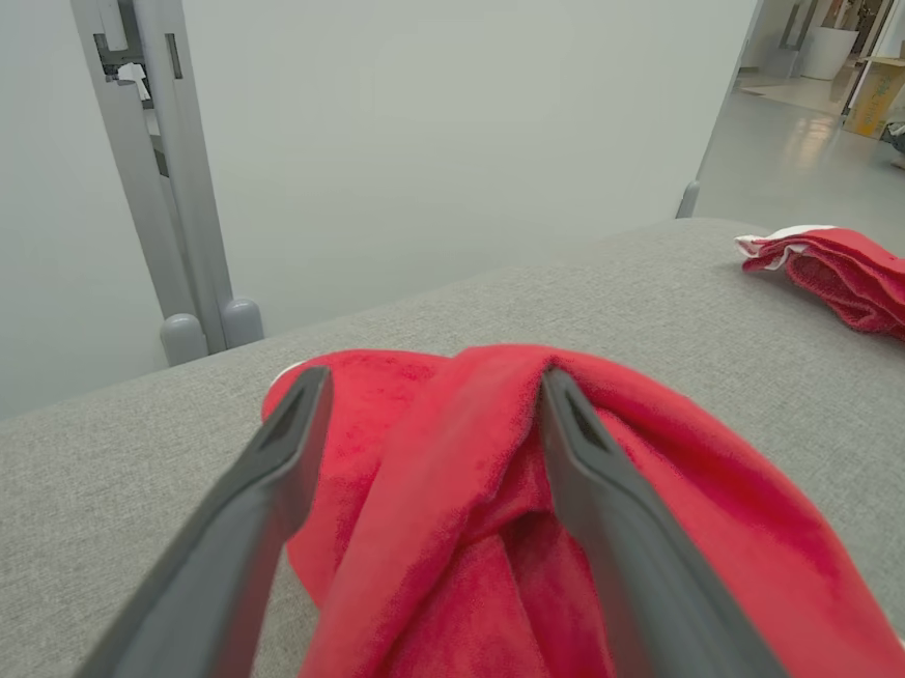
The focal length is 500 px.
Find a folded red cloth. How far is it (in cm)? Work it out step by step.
Location: (896, 291)
Edge pixels: (878, 333), (904, 258)
Span in pixels = √((904 − 878)² + (333 − 258)²) = 79 px
True span ≈ 5.1 cm
Depth = focal length × true span / span in pixels = 500 × 5.1 / 79 = 32.3 cm
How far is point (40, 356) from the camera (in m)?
0.468
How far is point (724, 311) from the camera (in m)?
0.346
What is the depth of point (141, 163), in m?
0.440
